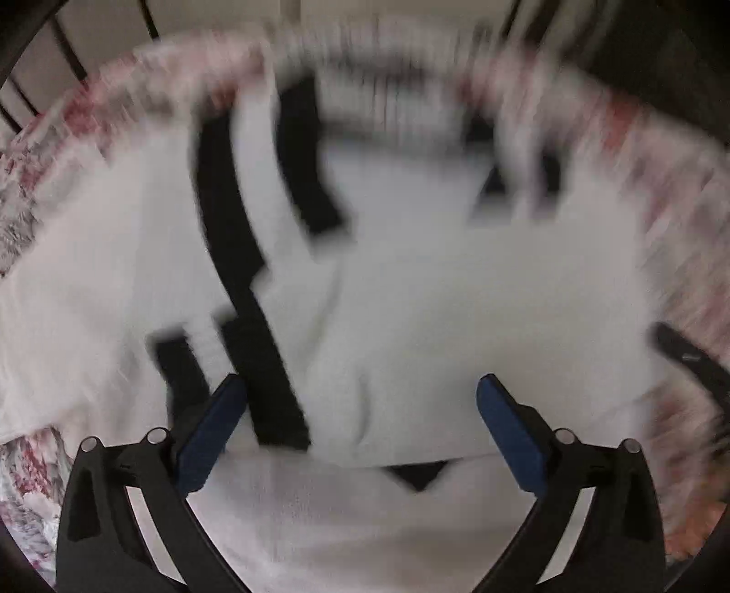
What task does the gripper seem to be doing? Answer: Probably folding or handling clothing
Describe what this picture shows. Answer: A blurry wrist-camera view shows a black gripper with blue pads over a white garment with black stripes, spread on a patterned cloth.
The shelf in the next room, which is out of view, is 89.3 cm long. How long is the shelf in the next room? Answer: 89.3 cm
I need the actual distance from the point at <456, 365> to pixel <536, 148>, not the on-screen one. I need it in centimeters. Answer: 13.0 centimetres
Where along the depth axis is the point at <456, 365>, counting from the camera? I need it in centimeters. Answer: 10.4 centimetres
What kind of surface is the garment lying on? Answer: It is lying on a cloth with a red, pink, grey and white pattern.
